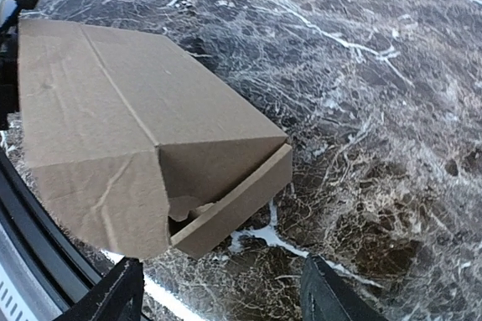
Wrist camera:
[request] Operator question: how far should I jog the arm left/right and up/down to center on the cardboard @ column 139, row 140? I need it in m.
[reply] 0.033m to the left, 0.033m up
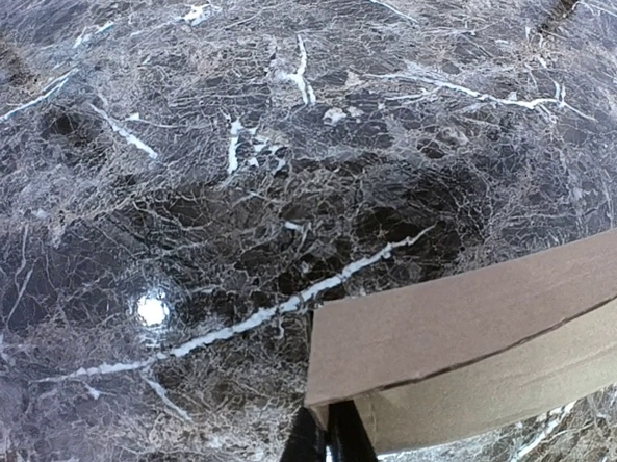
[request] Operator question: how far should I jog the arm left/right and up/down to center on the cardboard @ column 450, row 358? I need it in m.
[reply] 0.028m to the right, 0.023m up
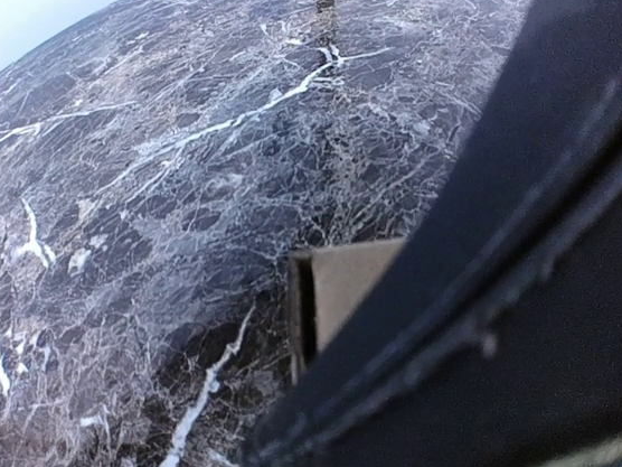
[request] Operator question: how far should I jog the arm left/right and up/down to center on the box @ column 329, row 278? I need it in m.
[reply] 0.001m to the left, 0.053m up
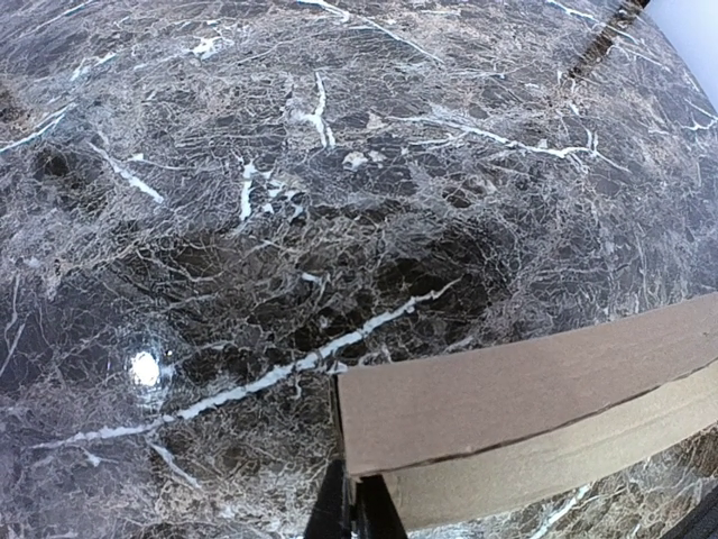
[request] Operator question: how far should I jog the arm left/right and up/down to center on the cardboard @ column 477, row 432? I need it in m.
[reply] 0.029m to the right, 0.016m up
